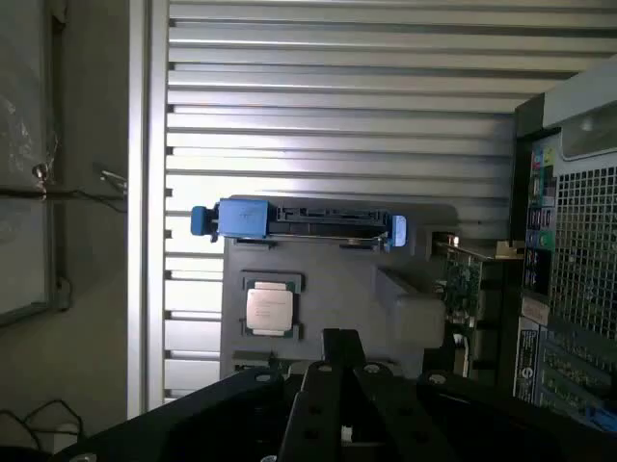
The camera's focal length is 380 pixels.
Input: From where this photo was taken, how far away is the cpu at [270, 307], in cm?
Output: The camera is 34.7 cm from the cpu at [270, 307].
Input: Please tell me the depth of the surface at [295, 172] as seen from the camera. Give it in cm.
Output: Roughly 36.2 cm.
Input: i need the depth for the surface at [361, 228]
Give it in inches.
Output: That's 8.2 in.
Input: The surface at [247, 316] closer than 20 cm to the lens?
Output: no
